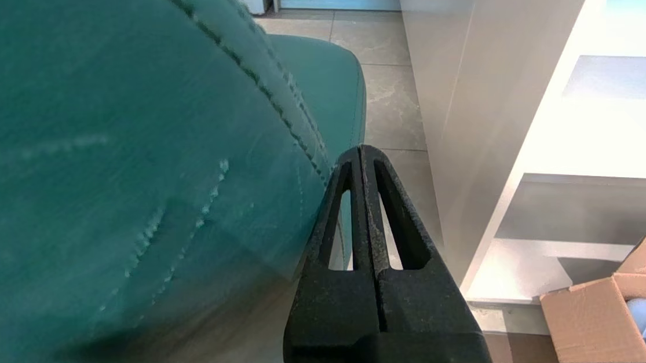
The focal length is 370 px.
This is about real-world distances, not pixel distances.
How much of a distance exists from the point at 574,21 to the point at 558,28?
0.034 metres

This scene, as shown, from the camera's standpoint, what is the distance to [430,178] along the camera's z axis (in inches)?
45.18

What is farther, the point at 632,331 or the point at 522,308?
the point at 522,308

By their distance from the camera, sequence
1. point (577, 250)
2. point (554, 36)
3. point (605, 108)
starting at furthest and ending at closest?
point (577, 250) > point (605, 108) > point (554, 36)

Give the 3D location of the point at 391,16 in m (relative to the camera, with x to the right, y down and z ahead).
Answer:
(0.377, -0.914, 2.037)

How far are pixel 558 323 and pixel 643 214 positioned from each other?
419mm

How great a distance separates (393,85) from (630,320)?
116.4 cm

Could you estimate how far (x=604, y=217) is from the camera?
86.1 cm

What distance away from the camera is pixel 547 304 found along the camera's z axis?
2.309 feet

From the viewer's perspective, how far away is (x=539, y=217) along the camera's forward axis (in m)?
0.874

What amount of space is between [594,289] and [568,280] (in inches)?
3.92

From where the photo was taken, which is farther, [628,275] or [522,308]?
[522,308]

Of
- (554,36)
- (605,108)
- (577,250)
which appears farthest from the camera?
(577,250)

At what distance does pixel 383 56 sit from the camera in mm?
1739

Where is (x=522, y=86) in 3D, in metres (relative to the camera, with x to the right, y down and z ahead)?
(0.276, -0.132, 0.509)

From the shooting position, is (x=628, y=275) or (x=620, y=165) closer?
(x=620, y=165)

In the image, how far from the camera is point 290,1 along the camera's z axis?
84.79 inches

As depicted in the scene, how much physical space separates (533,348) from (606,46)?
23.97 inches

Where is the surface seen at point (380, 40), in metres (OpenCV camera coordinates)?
(0.287, -0.707, 1.852)

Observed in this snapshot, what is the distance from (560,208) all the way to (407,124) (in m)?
0.608

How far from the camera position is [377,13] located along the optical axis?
6.777 ft

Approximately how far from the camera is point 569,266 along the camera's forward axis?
0.777 meters

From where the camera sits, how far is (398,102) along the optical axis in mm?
1467
